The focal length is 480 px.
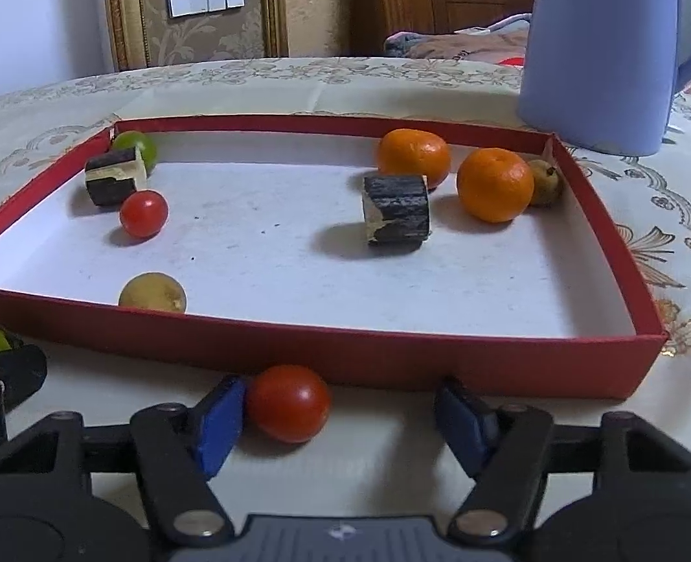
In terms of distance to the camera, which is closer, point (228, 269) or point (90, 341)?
point (90, 341)

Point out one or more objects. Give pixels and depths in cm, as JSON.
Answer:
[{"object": "red tomato", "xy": [288, 402], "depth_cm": 14.1}]

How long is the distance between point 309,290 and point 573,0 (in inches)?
13.15

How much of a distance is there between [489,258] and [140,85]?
1.729ft

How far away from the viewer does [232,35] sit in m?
0.970

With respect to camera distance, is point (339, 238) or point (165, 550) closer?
point (165, 550)

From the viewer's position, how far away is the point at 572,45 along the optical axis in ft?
1.124

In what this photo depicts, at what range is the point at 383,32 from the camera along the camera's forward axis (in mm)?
1108

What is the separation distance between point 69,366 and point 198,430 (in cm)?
11.9

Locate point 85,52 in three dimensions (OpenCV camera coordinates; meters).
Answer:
(-0.564, -0.492, 0.854)

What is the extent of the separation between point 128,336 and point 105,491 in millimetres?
63

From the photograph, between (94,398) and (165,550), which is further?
(94,398)

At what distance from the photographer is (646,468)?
2.84 inches

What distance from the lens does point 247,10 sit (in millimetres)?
959

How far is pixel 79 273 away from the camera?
232 mm

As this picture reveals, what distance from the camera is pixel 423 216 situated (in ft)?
0.741

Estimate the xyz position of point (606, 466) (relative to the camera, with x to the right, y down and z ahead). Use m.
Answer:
(0.044, 0.031, 0.068)

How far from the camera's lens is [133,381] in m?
0.175
